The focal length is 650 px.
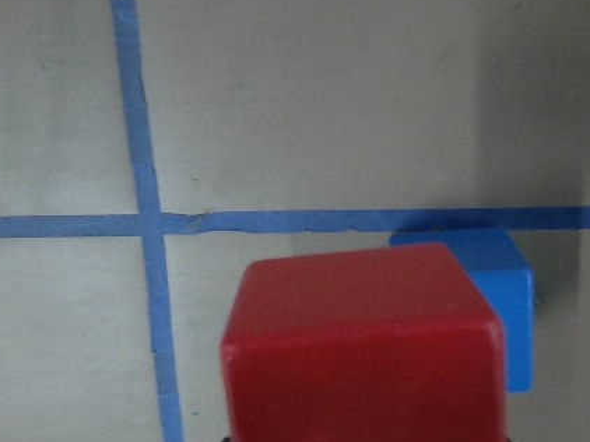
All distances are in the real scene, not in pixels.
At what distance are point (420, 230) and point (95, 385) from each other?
0.17m

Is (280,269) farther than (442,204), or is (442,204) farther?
(442,204)

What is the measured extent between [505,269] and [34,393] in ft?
0.75

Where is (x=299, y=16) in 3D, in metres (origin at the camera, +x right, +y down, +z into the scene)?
(0.002, -0.079, 0.254)

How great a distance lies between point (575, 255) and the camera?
26.9cm

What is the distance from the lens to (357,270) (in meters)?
0.14

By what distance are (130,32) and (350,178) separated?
105mm

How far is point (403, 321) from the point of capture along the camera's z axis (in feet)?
0.38

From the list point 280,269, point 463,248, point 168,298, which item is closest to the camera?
point 280,269

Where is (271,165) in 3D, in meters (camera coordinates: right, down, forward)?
(-0.010, -0.023, 0.272)

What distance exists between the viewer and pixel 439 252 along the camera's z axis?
0.15m

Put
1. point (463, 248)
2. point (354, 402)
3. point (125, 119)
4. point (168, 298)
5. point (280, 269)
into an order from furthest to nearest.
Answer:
point (168, 298)
point (125, 119)
point (463, 248)
point (280, 269)
point (354, 402)

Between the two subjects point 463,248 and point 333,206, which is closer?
point 463,248

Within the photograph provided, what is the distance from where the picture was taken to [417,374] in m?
0.12

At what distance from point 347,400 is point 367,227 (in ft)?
0.53

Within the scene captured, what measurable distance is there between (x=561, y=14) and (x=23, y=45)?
212 mm

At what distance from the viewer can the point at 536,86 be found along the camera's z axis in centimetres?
25.2

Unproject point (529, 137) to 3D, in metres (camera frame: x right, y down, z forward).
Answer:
(0.094, -0.033, 0.257)

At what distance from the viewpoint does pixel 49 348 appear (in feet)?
1.01

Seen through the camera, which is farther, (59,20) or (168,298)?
(168,298)

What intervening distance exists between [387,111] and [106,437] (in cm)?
20.7

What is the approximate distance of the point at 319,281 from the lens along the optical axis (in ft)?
0.46

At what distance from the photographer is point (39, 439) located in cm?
32.4
